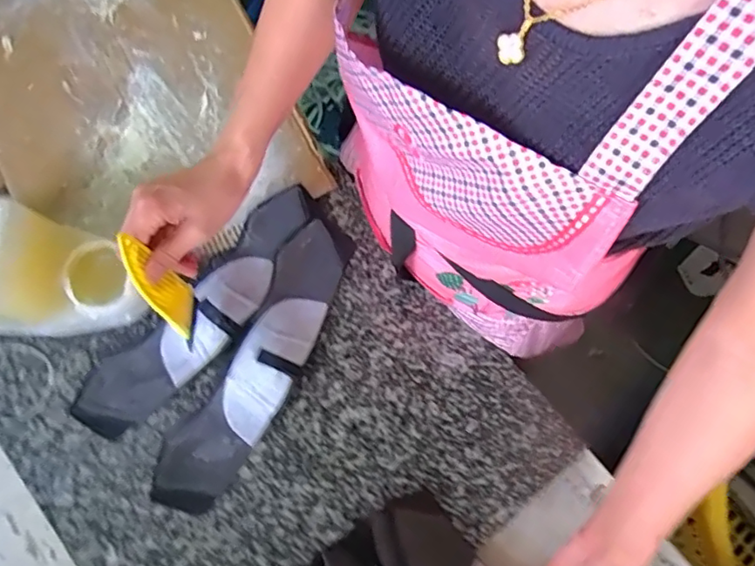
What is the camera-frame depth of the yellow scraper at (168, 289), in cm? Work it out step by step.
Edge pixels: (119, 232), (189, 343)
Actual span across the view ≈ 11.4 cm
Apparent span = √((189 − 119)² + (343 − 232)²) = 131 px
Focal length ≈ 560 px
Depth = focal length × actual span ÷ apparent span = 560 × 11.4 ÷ 131 = 48.7 cm
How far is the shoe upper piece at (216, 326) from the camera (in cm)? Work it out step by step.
Edge pixels: (86, 426), (312, 201)
Actual span across the view ≈ 33.0 cm
Apparent span = √((312 − 86)² + (426 − 201)²) = 319 px
Depth = focal length × actual span ÷ apparent span = 560 × 33.0 ÷ 319 = 57.9 cm
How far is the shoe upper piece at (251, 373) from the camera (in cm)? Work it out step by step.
Edge pixels: (340, 231), (171, 507)
Actual span across the view ≈ 32.8 cm
Apparent span = √((340 − 171)² + (507 − 231)²) = 324 px
Depth = focal length × actual span ÷ apparent span = 560 × 32.8 ÷ 324 = 56.7 cm
